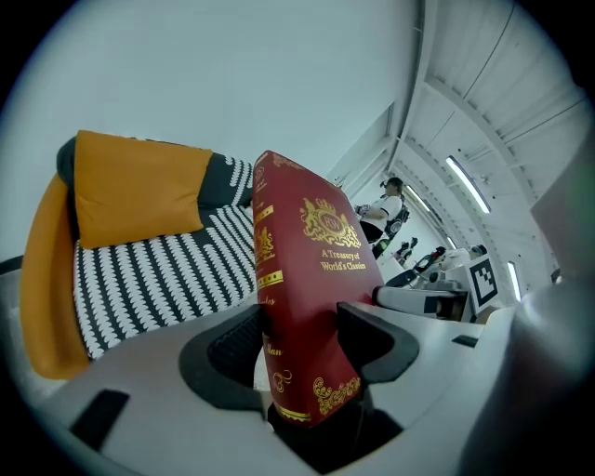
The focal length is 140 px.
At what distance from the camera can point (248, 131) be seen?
0.656 m

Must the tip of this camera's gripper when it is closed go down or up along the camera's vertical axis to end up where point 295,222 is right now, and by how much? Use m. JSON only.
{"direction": "up", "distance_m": 0.065}

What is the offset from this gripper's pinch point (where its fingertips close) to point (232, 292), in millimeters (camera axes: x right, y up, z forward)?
(-281, -177, 419)

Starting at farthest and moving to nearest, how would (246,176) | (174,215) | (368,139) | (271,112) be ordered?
(368,139) → (246,176) → (271,112) → (174,215)

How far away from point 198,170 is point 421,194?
206.16 inches

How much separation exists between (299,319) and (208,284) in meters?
0.531

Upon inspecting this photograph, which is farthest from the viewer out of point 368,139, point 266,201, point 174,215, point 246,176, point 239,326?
point 368,139

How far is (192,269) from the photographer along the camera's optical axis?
453mm

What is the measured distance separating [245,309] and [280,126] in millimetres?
1023

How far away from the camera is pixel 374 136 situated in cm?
213.4

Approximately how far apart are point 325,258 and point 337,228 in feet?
0.123

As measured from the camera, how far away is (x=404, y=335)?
4.4 centimetres

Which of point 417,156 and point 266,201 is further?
point 417,156

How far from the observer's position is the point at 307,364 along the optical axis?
6.9 cm

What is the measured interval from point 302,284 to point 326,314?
29 mm

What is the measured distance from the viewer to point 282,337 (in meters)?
0.076

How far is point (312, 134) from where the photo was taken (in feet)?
3.295

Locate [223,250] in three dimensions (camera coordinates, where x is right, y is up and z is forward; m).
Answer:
(-0.352, -0.064, 0.610)

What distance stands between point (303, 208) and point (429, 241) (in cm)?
537.7

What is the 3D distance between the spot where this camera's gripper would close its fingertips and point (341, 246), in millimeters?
57

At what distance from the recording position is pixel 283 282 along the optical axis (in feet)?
0.296

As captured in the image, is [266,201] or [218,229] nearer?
[266,201]

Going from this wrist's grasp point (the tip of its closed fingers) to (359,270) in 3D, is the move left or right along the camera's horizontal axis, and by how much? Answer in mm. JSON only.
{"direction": "right", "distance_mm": 50}

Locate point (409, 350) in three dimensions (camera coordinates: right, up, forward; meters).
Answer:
(0.038, -0.039, 0.033)

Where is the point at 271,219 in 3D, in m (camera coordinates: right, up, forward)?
(-0.021, 0.013, 0.105)

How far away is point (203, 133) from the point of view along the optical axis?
0.490 meters

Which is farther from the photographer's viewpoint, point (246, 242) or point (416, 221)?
point (416, 221)
